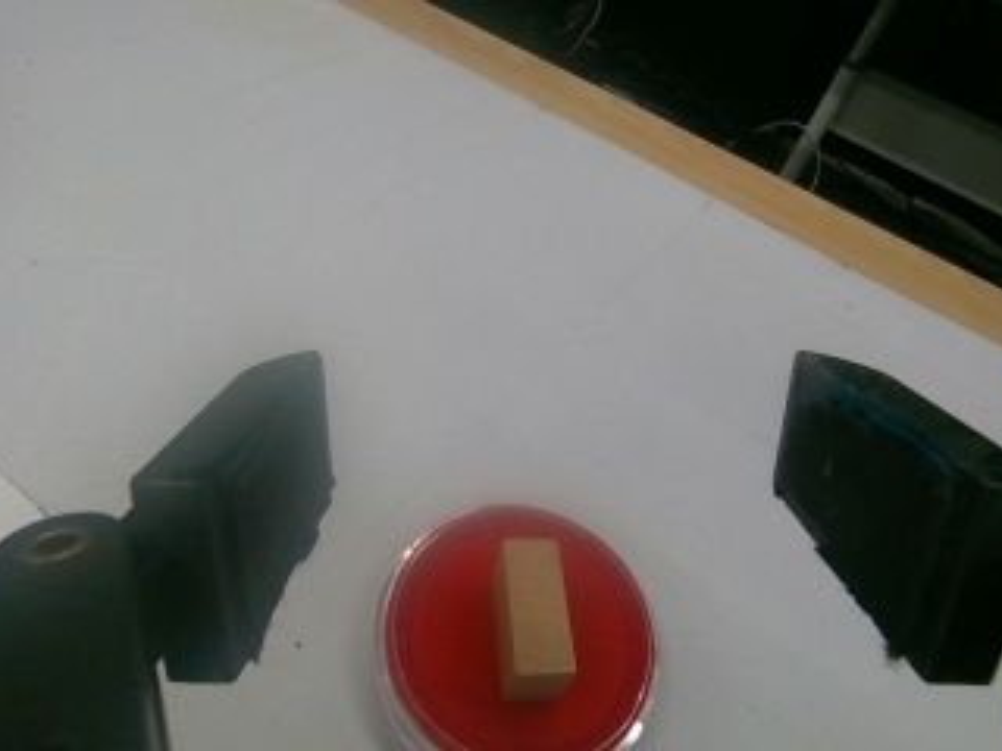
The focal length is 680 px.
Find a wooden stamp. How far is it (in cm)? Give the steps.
Location: (537, 618)
Endpoints: (528, 541), (540, 700)
Apparent size = √((540 - 528)² + (700 - 541)²) = 159 px
True size ≈ 3.8 cm
Depth = focal length · true size / apparent size = 680 · 3.8 / 159 = 16.3 cm
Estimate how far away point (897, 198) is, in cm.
164.9
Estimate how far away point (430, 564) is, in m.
0.196
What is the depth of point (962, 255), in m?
1.647
